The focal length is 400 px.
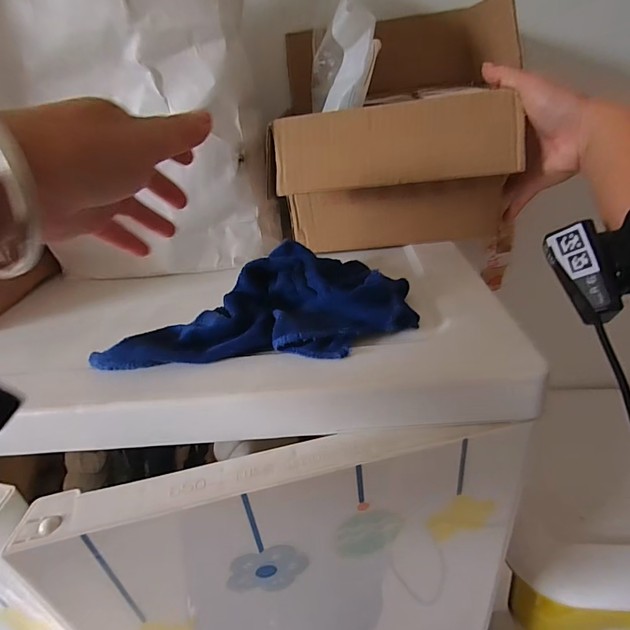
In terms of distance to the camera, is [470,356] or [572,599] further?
[572,599]

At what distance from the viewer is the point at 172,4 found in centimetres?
32.9

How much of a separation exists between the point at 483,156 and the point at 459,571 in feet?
1.838

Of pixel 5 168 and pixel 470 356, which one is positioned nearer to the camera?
pixel 5 168

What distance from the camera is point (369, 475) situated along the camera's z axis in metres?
0.244

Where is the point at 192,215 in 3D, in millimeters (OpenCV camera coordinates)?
(-132, -107, 433)

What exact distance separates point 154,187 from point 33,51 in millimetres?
219

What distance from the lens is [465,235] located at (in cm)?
43.1

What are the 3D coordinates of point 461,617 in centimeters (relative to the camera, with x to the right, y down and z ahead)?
(20.8, 43.1, 55.7)

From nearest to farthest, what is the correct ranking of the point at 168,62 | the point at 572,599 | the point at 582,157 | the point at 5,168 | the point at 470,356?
the point at 5,168, the point at 470,356, the point at 582,157, the point at 168,62, the point at 572,599

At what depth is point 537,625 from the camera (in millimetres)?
541

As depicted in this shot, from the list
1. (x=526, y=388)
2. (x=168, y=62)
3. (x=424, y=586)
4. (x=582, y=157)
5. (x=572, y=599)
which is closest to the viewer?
(x=526, y=388)

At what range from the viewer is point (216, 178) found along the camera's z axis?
0.410 metres

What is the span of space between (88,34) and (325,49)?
205 mm

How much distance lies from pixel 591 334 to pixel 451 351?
323mm

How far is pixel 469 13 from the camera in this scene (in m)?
0.417

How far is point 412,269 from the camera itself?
1.275 ft

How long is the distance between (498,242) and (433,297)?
10.78 inches

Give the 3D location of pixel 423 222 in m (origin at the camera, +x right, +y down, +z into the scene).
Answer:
(0.117, -0.099, 0.427)

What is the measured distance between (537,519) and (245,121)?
0.601 m

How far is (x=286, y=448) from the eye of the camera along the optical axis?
0.255 m

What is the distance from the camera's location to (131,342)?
0.287 metres

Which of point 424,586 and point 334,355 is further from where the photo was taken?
point 424,586
